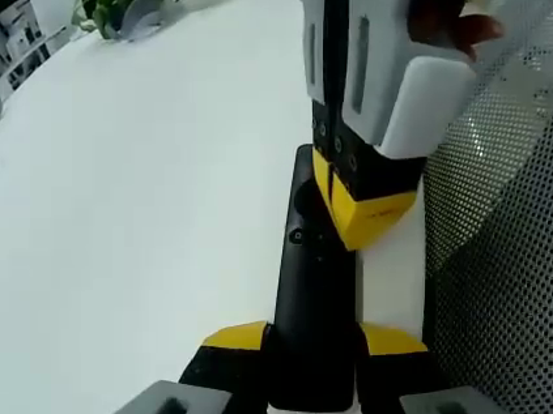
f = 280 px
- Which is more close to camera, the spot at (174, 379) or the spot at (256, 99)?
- The spot at (174, 379) is nearer the lens.
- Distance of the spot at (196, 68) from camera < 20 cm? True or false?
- false
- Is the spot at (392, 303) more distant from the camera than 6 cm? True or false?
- true
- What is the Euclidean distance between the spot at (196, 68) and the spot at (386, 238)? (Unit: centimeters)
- Looks like 28.8 cm.
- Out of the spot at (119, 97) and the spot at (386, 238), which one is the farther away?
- The spot at (119, 97) is farther.
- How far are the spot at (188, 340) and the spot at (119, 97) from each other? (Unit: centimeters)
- 30.3 cm
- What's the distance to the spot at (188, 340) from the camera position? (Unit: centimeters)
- Roughly 13.4 cm from the viewpoint.
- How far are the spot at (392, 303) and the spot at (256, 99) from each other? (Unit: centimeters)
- Around 20.2 cm.
